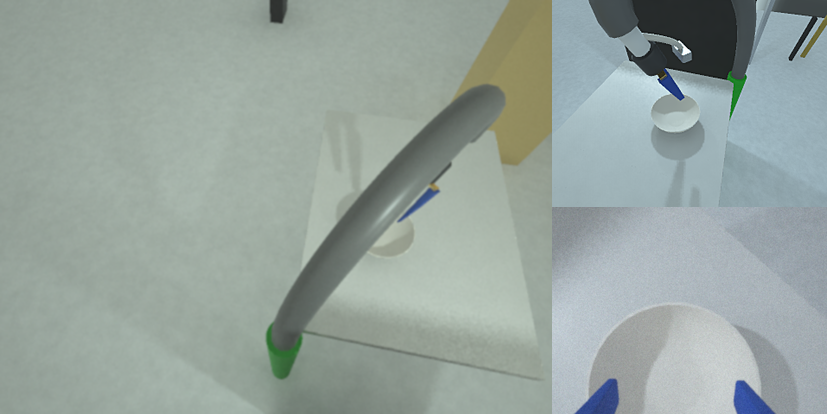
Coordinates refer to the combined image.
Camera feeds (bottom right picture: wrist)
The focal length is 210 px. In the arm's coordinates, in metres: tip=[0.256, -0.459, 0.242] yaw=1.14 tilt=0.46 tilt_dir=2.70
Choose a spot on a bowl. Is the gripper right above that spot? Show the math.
Bowl: at (674, 390)
Where the gripper would land: (676, 375)
Offset right in the image ≈ -0.002 m
Offset up in the image ≈ -0.019 m
Image right, in the arm's axes = (cos(yaw), sin(yaw)) = (cos(1.14), sin(1.14)) = (0.418, 0.909)
Image up, in the arm's axes = (-sin(yaw), cos(yaw)) = (-0.909, 0.418)
Move = offset right × image right + offset up × image up = -0.002 × (0.418, 0.909) + (-0.019) × (-0.909, 0.418) = (0.016, -0.010) m
Target = tip + move = (0.256, -0.459) + (0.016, -0.010) = (0.272, -0.469) m
Length of the move = √(0.016² + (-0.010)²) = 0.019 m
Lined up (within 0.02 m)? 0.019 < 0.02, so yes
